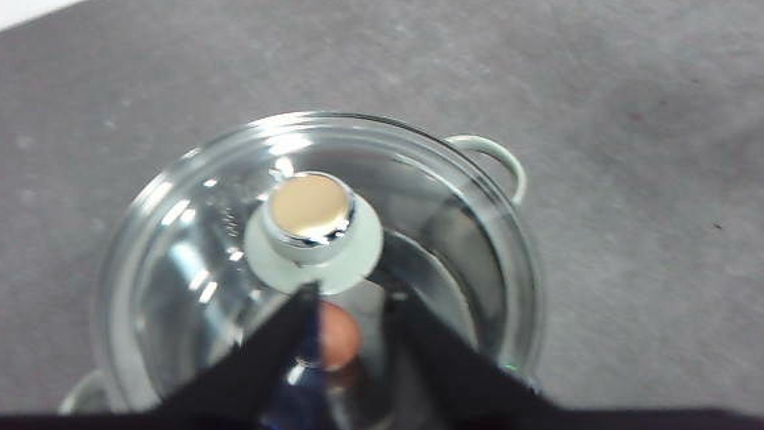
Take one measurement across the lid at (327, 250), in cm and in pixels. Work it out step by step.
Physical span ≈ 23.7 cm
Edge pixels: (103, 271), (522, 232)
Span in the image = √((522 - 103)² + (271 - 232)²) = 421 px
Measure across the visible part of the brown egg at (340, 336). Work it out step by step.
Physical span ≈ 3.5 cm
Edge pixels: (340, 307), (340, 367)
Span in the image = 367 - 307 = 60 px
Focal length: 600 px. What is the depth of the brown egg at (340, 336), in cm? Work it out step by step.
Depth = focal length × physical span / span in the image = 600 × 3.5 / 60 = 35.0 cm
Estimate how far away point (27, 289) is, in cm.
47.6
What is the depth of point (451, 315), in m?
0.401
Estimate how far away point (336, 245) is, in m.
0.279
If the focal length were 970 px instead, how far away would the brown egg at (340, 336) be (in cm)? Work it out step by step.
Depth = focal length × physical span / span in the image = 970 × 3.5 / 60 = 56.6 cm
